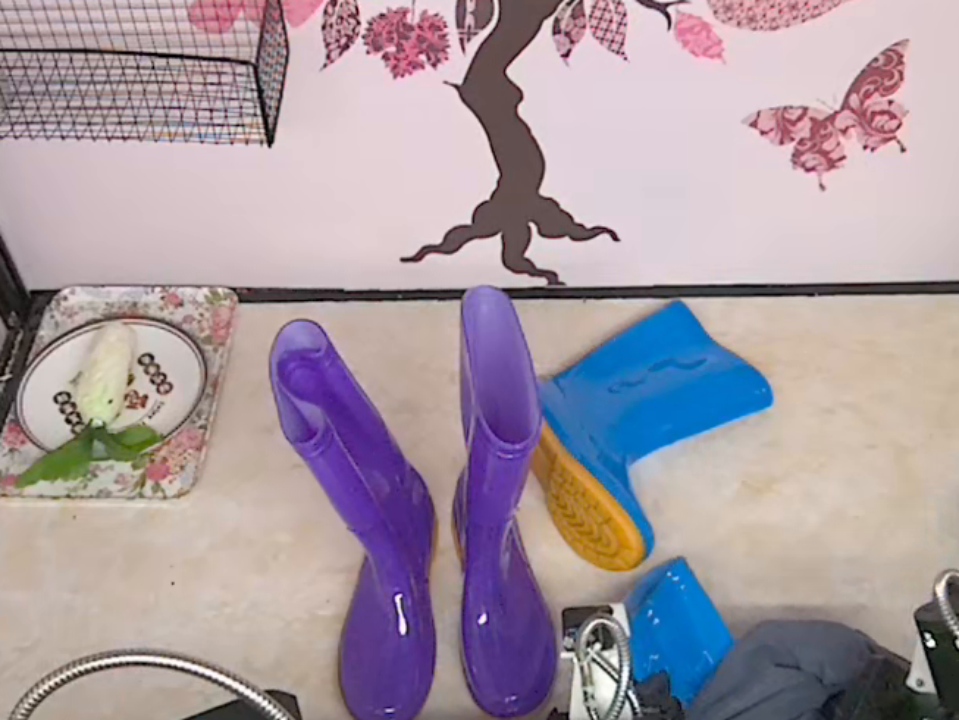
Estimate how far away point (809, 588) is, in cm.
98.7
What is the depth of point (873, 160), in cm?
116.7
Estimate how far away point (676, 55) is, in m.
1.060
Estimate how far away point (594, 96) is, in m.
1.093
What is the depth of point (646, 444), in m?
1.085
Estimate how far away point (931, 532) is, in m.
1.036
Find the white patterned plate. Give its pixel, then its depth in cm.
(171, 371), 114.9 cm
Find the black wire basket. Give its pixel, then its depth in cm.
(153, 59), 82.1 cm
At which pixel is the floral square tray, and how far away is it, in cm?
(122, 391), 109.8 cm
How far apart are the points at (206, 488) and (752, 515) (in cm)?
54.3
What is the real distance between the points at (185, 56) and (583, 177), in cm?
49.8
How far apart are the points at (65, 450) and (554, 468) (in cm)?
48.6
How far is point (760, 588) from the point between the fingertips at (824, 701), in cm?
16.6
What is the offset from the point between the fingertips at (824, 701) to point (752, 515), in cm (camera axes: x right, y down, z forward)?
0.1, -12.0, 22.3
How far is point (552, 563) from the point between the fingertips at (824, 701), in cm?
28.3
